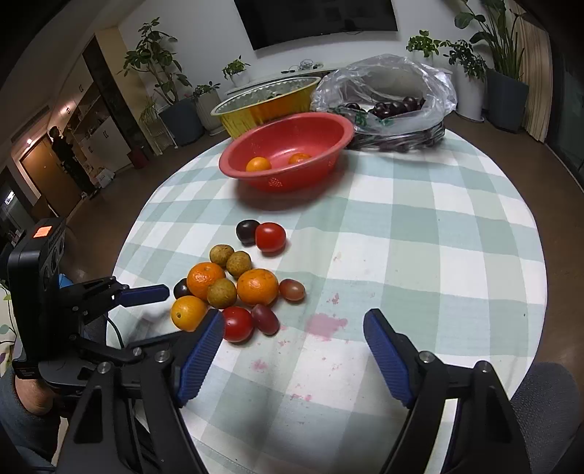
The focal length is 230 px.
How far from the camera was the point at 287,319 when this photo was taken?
18.7cm

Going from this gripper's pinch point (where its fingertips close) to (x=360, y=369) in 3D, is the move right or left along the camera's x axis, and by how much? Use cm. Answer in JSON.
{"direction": "right", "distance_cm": 4.9}

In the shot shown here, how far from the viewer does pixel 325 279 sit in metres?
0.20

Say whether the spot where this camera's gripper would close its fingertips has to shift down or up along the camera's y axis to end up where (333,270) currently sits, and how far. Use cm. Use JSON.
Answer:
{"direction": "up", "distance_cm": 2.1}

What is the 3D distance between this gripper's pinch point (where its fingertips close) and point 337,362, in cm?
6.3

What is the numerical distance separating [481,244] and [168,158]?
282.2 centimetres

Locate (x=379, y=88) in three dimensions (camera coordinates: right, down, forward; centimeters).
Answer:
(16.6, -31.9, 32.0)

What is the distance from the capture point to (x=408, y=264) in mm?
188

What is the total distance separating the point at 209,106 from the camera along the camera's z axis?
1780 mm

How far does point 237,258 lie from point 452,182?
0.944 ft

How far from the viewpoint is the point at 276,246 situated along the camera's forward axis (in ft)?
0.74

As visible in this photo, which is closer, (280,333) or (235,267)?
(280,333)

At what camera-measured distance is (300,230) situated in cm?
24.7

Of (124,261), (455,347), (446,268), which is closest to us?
(455,347)

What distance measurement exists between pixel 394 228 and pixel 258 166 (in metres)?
0.20

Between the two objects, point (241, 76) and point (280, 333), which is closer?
point (280, 333)

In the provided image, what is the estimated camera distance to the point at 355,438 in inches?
4.47

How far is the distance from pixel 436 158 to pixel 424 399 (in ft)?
1.13

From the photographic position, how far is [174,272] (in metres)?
0.26

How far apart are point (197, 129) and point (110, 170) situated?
91.00 inches

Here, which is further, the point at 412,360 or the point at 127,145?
the point at 127,145

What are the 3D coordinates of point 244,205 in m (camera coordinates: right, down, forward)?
(-0.069, -0.067, 0.304)

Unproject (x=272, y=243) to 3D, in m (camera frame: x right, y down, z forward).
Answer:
(-0.020, -0.010, 0.222)

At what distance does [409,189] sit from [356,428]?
0.857 ft

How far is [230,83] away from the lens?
1.71 metres

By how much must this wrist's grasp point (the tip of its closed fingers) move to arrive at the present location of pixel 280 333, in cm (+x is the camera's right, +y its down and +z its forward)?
(-1.2, 3.1, 5.2)

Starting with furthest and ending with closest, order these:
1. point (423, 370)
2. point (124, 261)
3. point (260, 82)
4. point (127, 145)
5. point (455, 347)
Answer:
point (127, 145)
point (260, 82)
point (124, 261)
point (455, 347)
point (423, 370)
